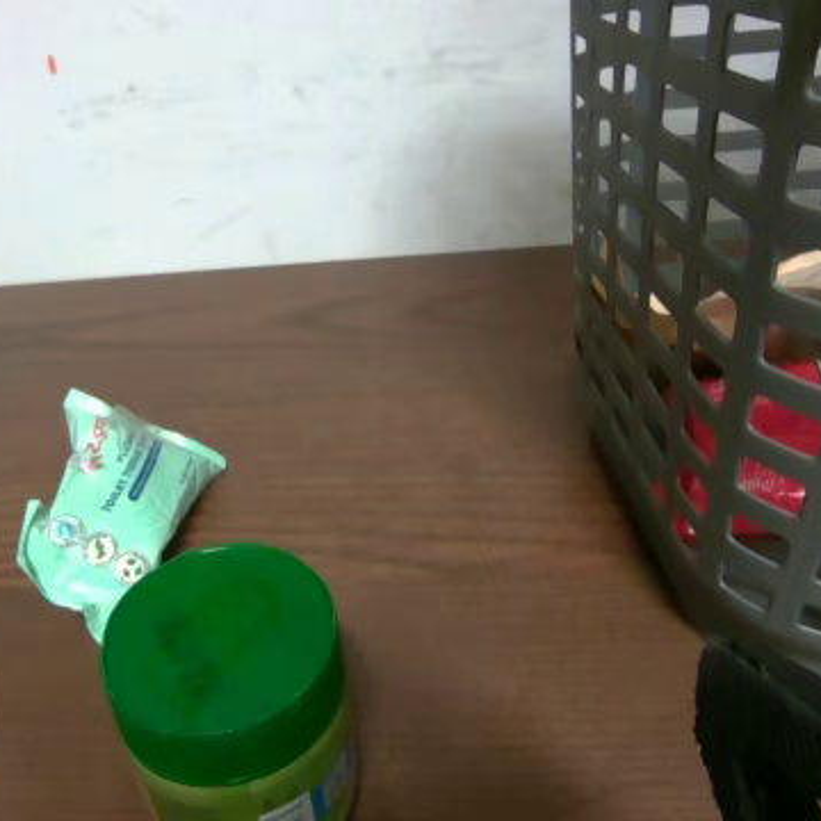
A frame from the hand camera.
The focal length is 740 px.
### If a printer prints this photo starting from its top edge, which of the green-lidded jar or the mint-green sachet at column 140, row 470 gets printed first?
the mint-green sachet

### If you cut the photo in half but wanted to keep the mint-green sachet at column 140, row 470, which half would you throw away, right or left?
right

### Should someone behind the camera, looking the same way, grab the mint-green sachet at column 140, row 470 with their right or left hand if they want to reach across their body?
right

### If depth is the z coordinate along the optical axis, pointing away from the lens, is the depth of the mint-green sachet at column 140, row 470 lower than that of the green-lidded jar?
no

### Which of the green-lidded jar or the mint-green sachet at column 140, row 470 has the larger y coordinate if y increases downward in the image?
the green-lidded jar

